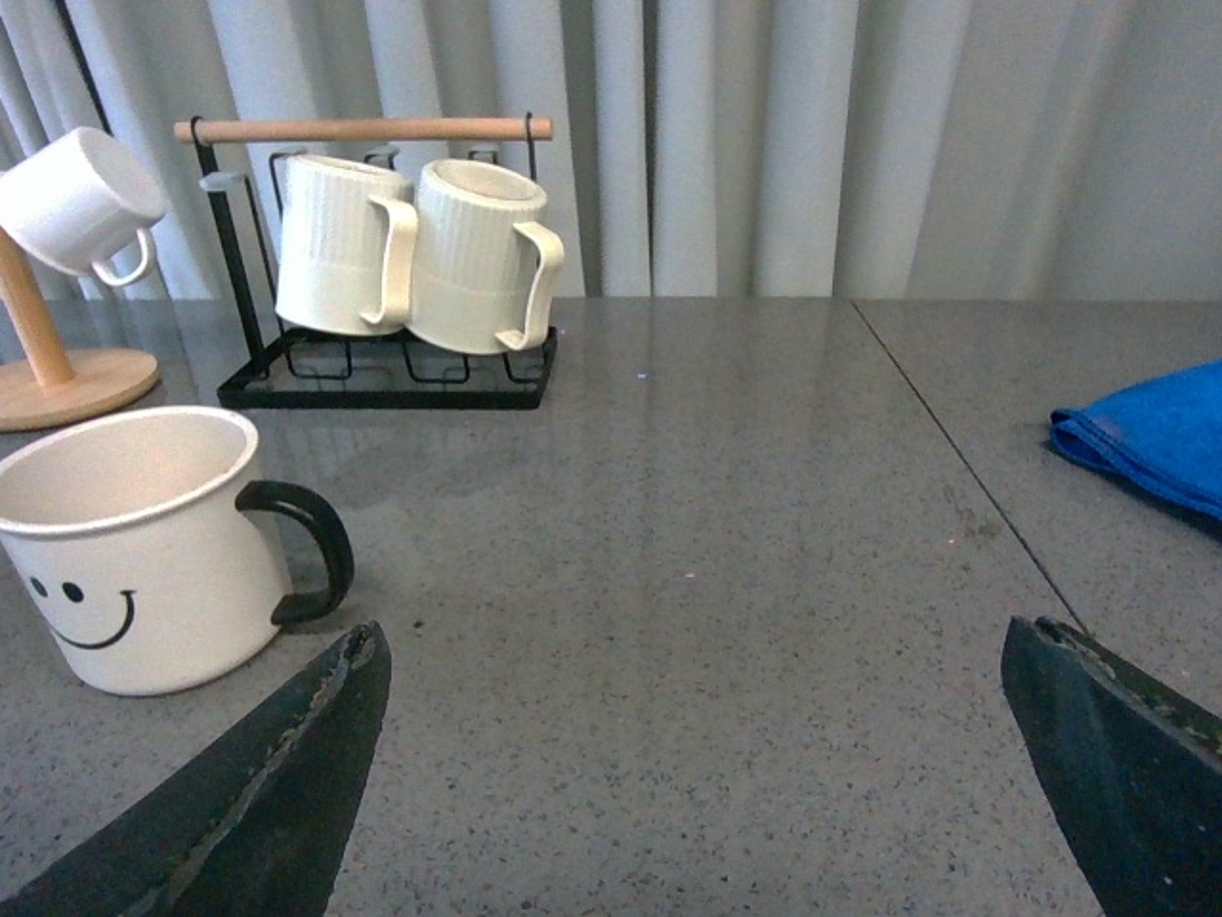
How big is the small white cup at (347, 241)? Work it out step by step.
Actual size: about 10.1 cm
Endpoints: (340, 332), (354, 163)
Apparent size = sqrt((354 - 340)^2 + (332 - 163)^2) = 170 px
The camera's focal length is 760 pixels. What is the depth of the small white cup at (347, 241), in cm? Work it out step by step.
Depth = focal length * actual size / apparent size = 760 * 10.1 / 170 = 45.2 cm
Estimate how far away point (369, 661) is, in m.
0.09
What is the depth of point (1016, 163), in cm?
69.3
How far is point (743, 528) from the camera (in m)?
0.40
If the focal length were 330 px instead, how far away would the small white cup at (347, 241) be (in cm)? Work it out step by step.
Depth = focal length * actual size / apparent size = 330 * 10.1 / 170 = 19.6 cm
